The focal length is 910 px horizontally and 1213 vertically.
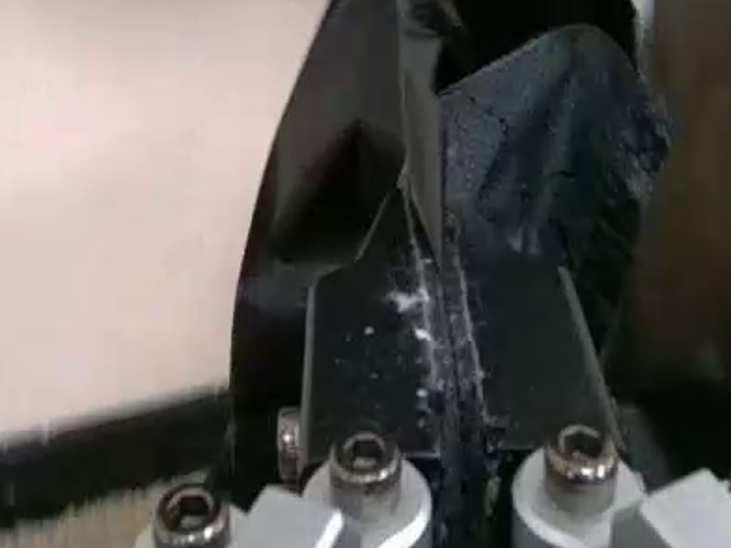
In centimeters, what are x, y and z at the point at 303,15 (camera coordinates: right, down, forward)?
(-3.5, -11.1, 51.1)

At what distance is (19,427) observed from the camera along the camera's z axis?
573mm

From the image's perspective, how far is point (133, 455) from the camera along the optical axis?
0.604 meters

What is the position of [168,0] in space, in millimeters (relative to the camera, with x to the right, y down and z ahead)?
(-105, -110, 479)

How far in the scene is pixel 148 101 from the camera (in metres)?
0.502

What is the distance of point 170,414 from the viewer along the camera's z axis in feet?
1.981

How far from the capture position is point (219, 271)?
22.61 inches

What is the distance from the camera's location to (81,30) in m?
0.468

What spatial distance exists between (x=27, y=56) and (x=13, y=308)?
0.406 ft

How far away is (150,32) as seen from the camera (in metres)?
0.483

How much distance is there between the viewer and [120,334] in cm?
57.0

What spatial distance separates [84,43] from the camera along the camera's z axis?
0.473m

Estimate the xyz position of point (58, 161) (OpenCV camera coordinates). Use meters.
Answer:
(-0.170, -0.047, 0.499)
